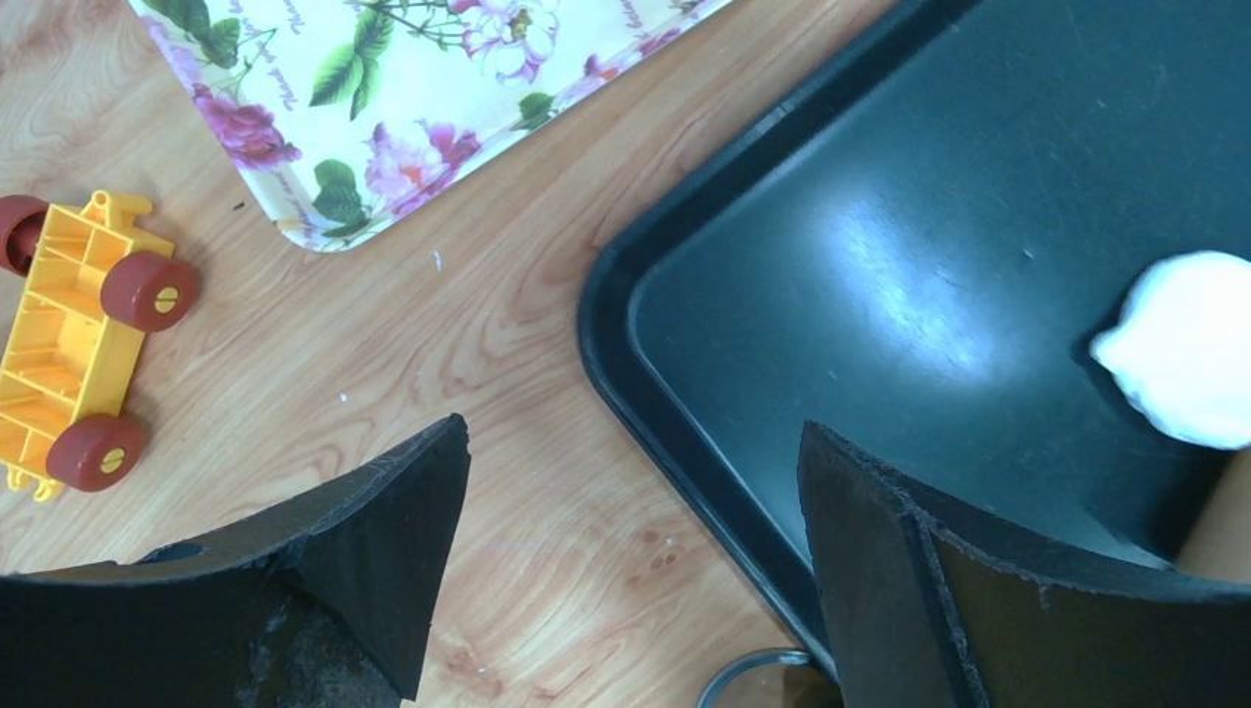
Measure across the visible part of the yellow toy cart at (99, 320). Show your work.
Real span ≈ 10.6 cm
Edges: (99, 191), (99, 490)
Span in the image = 490 - 191 = 299 px
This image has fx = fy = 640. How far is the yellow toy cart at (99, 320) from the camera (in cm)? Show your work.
Distance = focal length · real span / span in the image = 640 · 10.6 / 299 = 22.7 cm
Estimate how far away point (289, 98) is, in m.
0.227
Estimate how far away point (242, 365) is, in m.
0.243
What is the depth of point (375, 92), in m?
0.224
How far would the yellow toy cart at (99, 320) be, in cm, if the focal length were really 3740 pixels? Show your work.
Distance = focal length · real span / span in the image = 3740 · 10.6 / 299 = 132.6 cm
